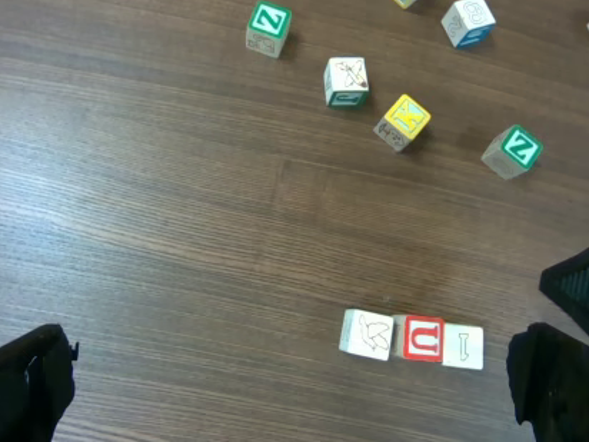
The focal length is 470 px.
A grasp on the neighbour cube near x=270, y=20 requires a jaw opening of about 33 millimeters.
